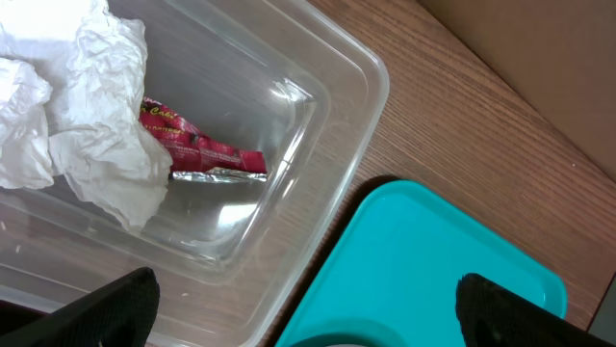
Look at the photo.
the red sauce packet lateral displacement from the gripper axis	left: 7.0 cm
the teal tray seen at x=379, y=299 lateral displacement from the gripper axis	right: 7.1 cm
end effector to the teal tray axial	15.4 cm
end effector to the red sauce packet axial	12.8 cm
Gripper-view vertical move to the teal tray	down
